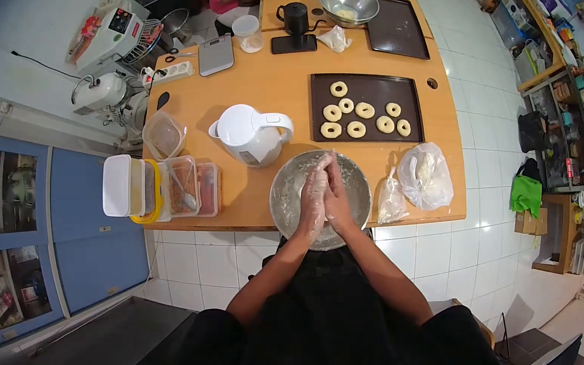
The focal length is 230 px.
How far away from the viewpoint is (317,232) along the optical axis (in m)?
0.42

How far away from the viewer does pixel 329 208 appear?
420mm

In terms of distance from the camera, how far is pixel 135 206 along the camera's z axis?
1.583 ft

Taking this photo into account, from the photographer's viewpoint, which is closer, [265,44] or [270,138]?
[270,138]

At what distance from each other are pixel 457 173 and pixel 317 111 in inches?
20.55

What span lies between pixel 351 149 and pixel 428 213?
33.3 cm

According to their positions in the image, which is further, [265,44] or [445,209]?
[265,44]

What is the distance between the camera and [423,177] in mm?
606

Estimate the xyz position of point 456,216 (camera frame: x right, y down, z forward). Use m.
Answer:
(0.557, 0.107, 0.634)

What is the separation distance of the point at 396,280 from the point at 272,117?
428 millimetres

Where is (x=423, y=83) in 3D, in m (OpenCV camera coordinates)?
(0.468, -0.361, 0.677)

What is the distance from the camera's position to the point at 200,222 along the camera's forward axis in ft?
2.33

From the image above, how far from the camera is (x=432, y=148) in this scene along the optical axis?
0.64 m

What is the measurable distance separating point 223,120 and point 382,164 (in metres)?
0.48

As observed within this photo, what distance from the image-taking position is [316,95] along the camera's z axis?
70.6 centimetres

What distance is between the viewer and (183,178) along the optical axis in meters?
0.63

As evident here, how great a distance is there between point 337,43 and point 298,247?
672 mm

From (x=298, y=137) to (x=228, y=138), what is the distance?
0.25 meters

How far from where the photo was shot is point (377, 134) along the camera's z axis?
68.8 cm

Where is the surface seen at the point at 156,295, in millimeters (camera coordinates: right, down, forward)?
(-1062, 870, 1418)
